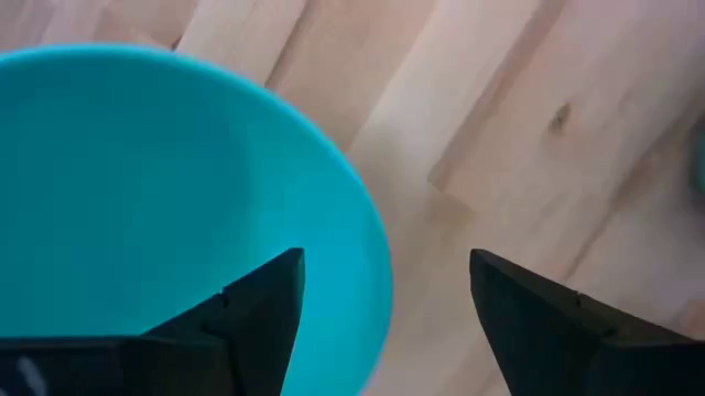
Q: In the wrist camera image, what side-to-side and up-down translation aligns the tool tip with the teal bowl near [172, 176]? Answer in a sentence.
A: I'd say 8.6 centimetres left and 1.5 centimetres up.
